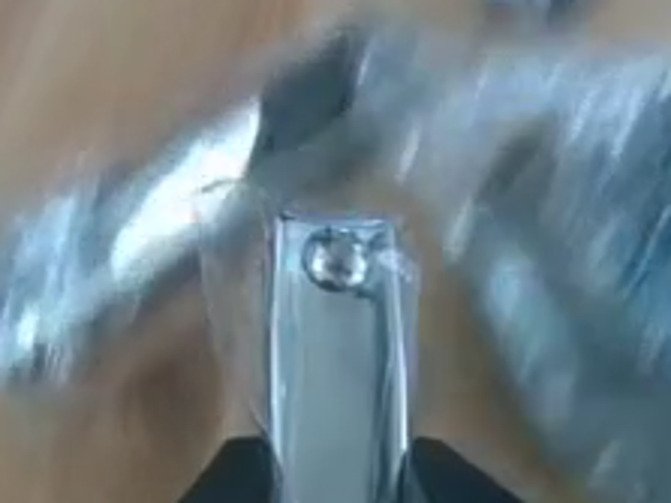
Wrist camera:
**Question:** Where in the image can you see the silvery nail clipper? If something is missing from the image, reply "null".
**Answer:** (341, 368)

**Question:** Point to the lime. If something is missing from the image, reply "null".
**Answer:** null

